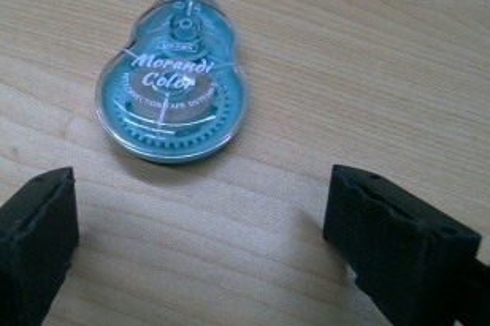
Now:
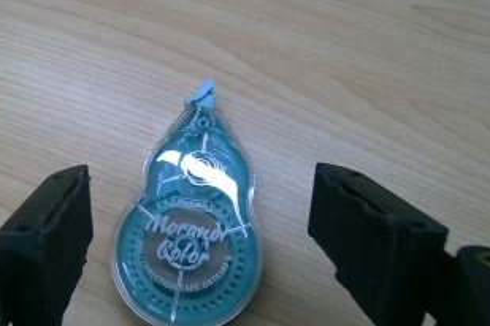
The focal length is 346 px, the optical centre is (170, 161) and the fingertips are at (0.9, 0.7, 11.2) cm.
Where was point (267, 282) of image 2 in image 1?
[253, 131]
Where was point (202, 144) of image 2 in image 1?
[187, 10]
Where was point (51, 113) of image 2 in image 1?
[40, 6]
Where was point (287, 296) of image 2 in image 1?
[275, 142]
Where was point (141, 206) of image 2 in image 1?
[128, 51]
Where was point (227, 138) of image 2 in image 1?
[212, 8]
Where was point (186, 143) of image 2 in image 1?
[172, 11]
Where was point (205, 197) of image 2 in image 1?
[190, 43]
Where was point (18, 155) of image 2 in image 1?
[6, 37]
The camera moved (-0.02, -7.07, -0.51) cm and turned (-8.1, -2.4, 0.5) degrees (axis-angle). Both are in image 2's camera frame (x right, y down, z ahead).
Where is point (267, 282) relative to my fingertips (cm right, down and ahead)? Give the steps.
Same point in image 1: (253, 131)
Lens distortion: small
Without the rotation = (253, 131) rotated by (8.1, 2.4, -0.5) degrees = (270, 79)
Parallax in y = 79 − 282 = -203 px
Pixels from centre = 79 − 161 = -82 px
Depth = (focal length × move down − pixels from centre × move ahead) / parallax = (346 × (-7.07) − (-82) × (-0.51)) / (-203) = (-2446.22 − 41.82) / (-203) = -2488.04 / (-203) = 12.3 cm
Right of the camera = (x − centre x) × depth / focal length = (267 − 170) × 12.3 / 346 = 3.4 cm
Down from the camera = (y − centre y) × depth / focal length = (282 − 161) × 12.3 / 346 = 4.3 cm
From the fingertips = (right, down, depth) − fingertips = (3.4, 4.3, 12.3) − (0.9, 0.7, 11.2) = (2.5, 3.6, 1.1) cm
Between the fingers? no
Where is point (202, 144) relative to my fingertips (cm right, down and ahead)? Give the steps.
Same point in image 1: (187, 10)
Lens distortion: small
Without the rotation = (187, 10) rotated by (8.1, 2.4, -0.5) degrees = (202, -53)
Parallax in y = -53 − 144 = -197 px
Pixels from centre = -53 − 161 = -214 px
Depth = (focal length × move down − pixels from centre × move ahead) / parallax = (346 × (-7.07) − (-214) × (-0.51)) / (-197) = (-2446.22 − 109.14) / (-197) = -2555.36 / (-197) = 13.0 cm
Right of the camera = (x − centre x) × depth / focal length = (202 − 170) × 13.0 / 346 = 1.2 cm
Down from the camera = (y − centre y) × depth / focal length = (144 − 161) × 13.0 / 346 = -0.6 cm
From the fingertips = (right, down, depth) − fingertips = (1.2, -0.6, 13.0) − (0.9, 0.7, 11.2) = (0.3, -1.3, 1.8) cm
Between the fingers? no
